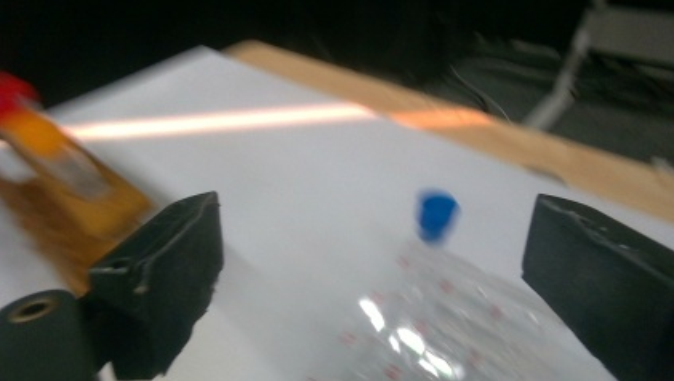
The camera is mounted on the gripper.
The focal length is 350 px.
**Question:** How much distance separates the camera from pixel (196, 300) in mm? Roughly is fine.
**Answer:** 74

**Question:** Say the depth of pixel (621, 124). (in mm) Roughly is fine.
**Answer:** 1382

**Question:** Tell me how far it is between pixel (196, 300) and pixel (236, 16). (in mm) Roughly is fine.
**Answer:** 1566

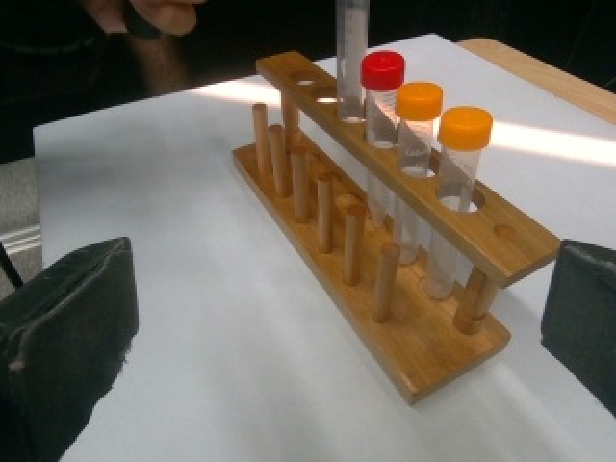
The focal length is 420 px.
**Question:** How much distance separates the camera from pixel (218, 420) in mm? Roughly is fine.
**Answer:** 211

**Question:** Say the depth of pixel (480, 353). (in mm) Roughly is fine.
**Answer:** 220

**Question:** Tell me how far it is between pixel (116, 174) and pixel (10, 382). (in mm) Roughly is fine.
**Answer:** 339

